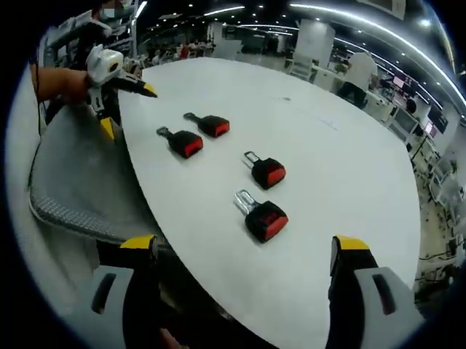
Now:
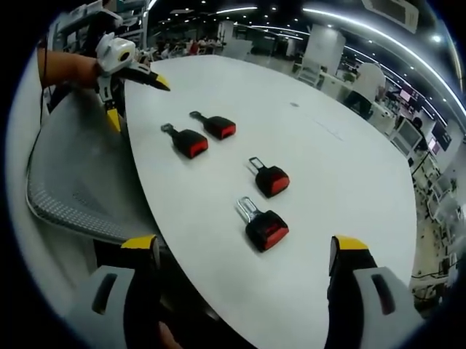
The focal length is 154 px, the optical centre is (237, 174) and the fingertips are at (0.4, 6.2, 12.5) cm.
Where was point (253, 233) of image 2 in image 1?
[253, 225]
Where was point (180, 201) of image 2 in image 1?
[178, 198]
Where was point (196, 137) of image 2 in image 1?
[191, 137]
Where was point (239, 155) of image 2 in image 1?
[234, 150]
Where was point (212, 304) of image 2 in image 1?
[216, 298]
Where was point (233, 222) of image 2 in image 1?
[232, 216]
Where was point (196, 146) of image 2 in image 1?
[191, 146]
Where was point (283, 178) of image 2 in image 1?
[279, 169]
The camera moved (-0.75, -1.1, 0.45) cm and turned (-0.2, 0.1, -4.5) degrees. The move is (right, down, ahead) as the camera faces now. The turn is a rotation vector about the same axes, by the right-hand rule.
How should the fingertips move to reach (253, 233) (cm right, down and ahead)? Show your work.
Match in image 1: (253, 225)
Lens distortion: small
Corrected for the turn = (253, 225) rotated by (0.2, -0.1, 4.5) degrees = (249, 225)
Shift in y = 225 - 233 = -8 px, too small to triangulate
Depth: about 20.2 cm
Right of the camera: about 2.3 cm
Down from the camera: about 8.2 cm
Offset = (right, down, depth) - fingertips = (2.3, 8.2, 20.2) - (0.4, 6.2, 12.5) = (1.9, 2.0, 7.7) cm
Between the fingers? no
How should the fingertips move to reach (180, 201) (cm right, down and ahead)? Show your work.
Match in image 1: (178, 198)
Lens distortion: small
Corrected for the turn = (178, 198) rotated by (0.2, -0.1, 4.5) degrees = (176, 193)
Shift in y = 193 - 201 = -8 px, too small to triangulate
Depth: about 24.2 cm
Right of the camera: about -9.4 cm
Down from the camera: about 4.4 cm
Offset = (right, down, depth) - fingertips = (-9.4, 4.4, 24.2) - (0.4, 6.2, 12.5) = (-9.8, -1.8, 11.7) cm
Between the fingers? no
